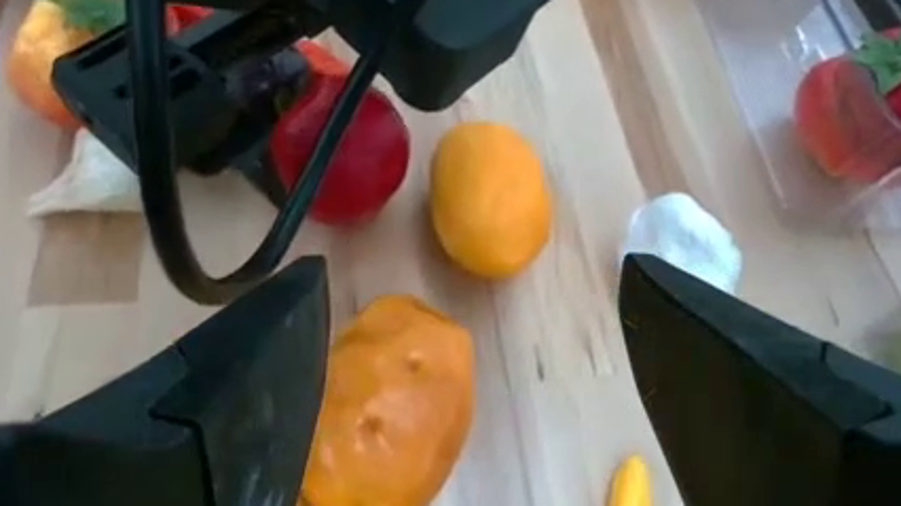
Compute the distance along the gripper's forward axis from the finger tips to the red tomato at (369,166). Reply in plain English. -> Roughly 190mm.
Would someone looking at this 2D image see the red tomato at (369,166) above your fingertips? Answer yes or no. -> Yes.
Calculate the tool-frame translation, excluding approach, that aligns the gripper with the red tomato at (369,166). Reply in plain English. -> Move the gripper 30mm to the left and 49mm down.
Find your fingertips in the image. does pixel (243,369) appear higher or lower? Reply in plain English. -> In the image, pixel (243,369) appears lower than the fingertips.
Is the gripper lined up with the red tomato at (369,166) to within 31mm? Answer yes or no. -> no
